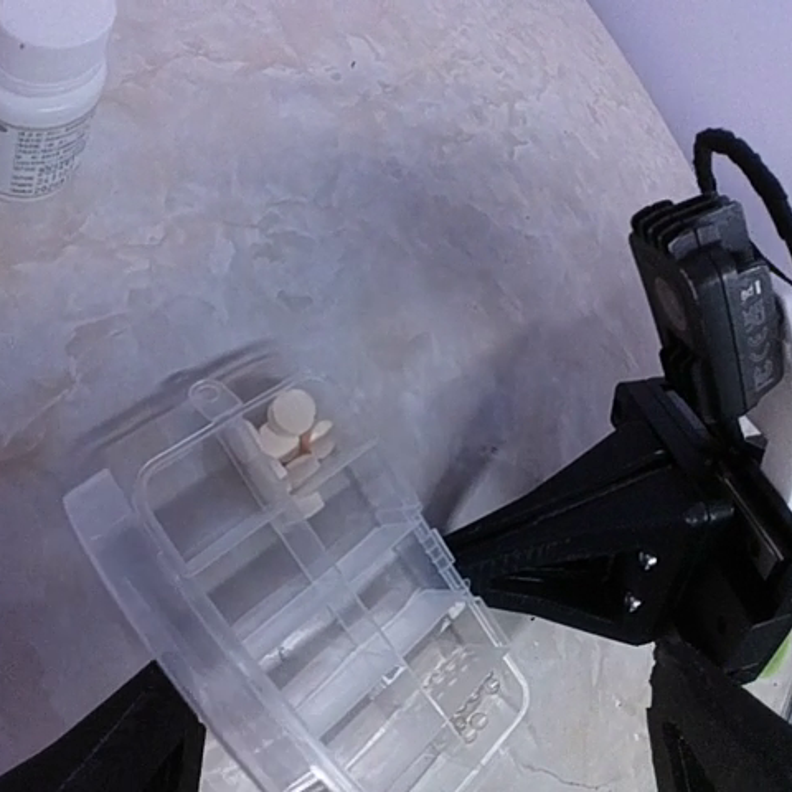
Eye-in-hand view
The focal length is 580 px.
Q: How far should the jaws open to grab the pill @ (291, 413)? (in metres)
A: 0.013 m wide.
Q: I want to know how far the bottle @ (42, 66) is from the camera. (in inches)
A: Somewhere near 3.6 in.
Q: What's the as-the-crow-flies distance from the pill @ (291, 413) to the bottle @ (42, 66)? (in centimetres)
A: I'd say 11.0 cm.
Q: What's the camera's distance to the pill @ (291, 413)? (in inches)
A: Roughly 6.3 in.
